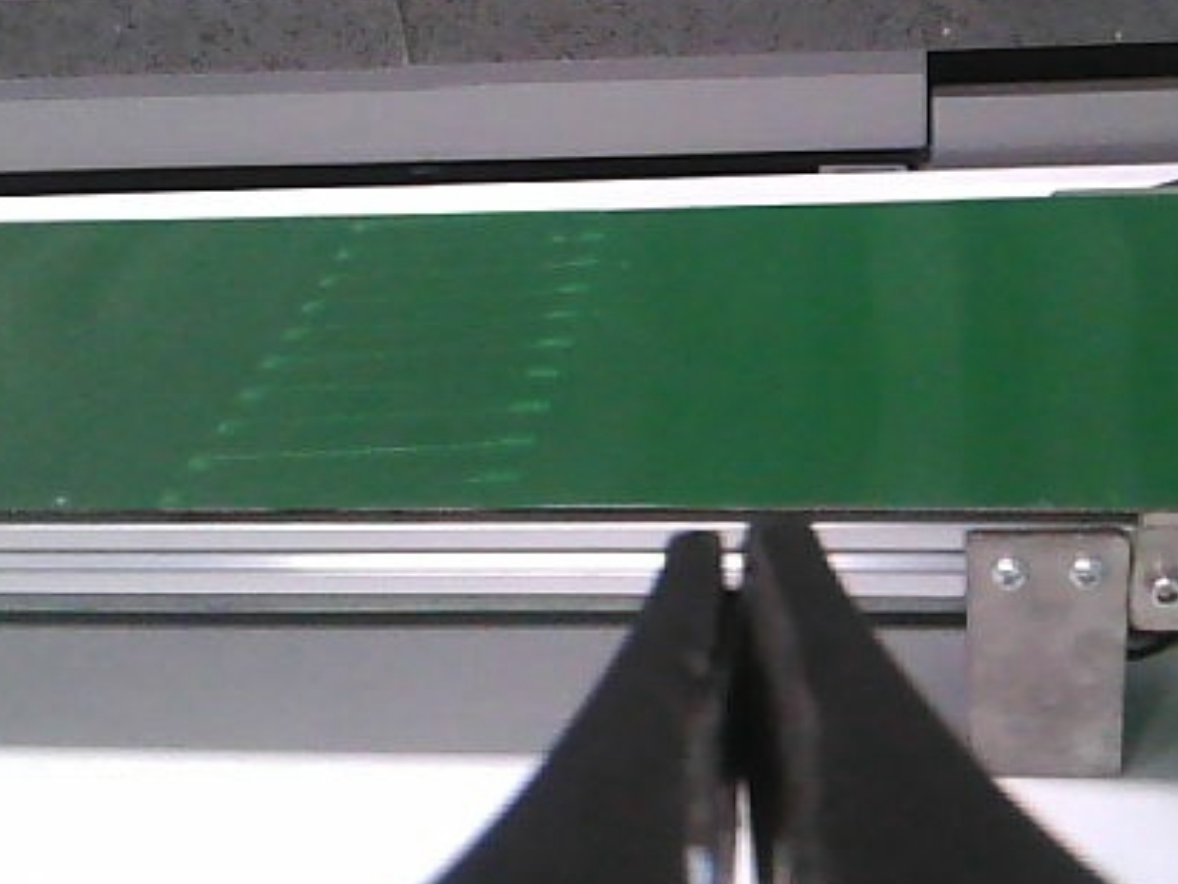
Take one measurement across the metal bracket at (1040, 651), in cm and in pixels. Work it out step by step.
True size ≈ 3.3 cm
Edge pixels: (968, 651), (1125, 651)
Size in pixels = 1125 - 968 = 157 px
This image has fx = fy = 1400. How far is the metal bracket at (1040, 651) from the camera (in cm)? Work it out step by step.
Distance = focal length · true size / size in pixels = 1400 · 3.3 / 157 = 29.4 cm
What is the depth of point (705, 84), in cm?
60.6
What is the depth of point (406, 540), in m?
0.310
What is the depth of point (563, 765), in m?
0.079
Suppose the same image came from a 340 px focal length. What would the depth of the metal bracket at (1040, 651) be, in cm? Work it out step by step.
Distance = focal length · true size / size in pixels = 340 · 3.3 / 157 = 7.1 cm
